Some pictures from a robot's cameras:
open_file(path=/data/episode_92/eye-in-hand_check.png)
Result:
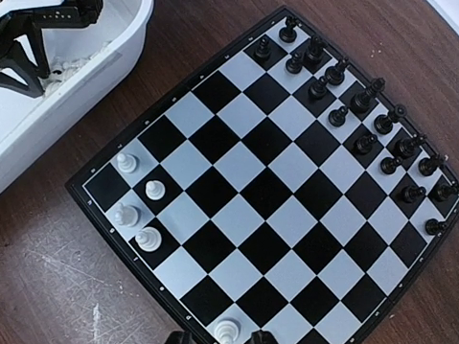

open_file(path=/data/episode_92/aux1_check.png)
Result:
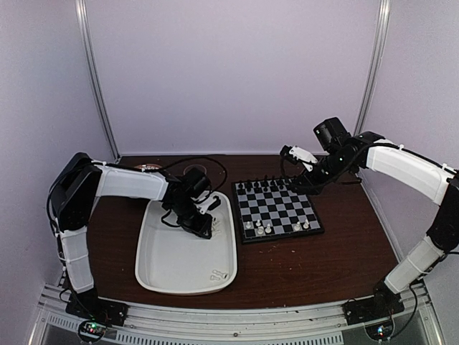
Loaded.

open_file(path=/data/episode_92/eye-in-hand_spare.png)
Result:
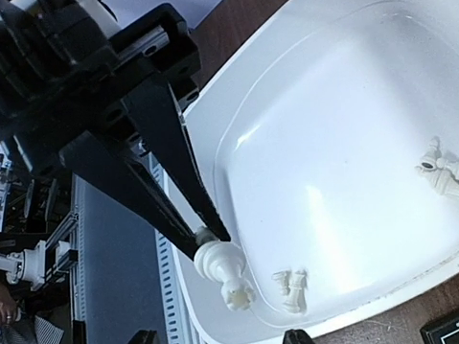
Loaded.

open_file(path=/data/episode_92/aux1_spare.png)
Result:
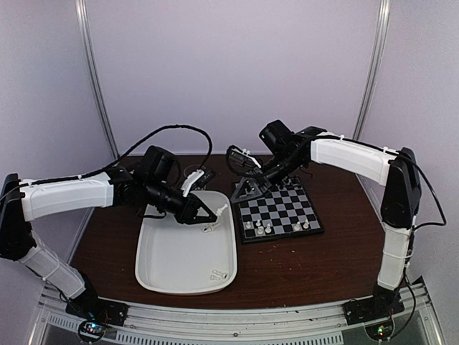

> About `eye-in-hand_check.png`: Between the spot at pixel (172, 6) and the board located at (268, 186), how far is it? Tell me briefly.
Somewhere around 22.2 cm.
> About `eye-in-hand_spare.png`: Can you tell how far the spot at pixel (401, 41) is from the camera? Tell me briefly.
27.5 cm or so.
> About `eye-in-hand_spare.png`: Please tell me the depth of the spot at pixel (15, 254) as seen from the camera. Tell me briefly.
88.5 cm from the camera.
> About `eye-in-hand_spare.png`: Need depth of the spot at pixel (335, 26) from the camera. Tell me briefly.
Close to 31.2 cm.
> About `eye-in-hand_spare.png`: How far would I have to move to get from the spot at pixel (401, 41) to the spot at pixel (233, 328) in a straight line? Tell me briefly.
About 32.1 cm apart.
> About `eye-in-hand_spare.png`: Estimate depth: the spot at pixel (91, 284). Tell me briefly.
About 65.4 cm from the camera.
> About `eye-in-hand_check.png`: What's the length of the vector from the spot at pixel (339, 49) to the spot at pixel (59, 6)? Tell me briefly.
Roughly 27.0 cm in a straight line.
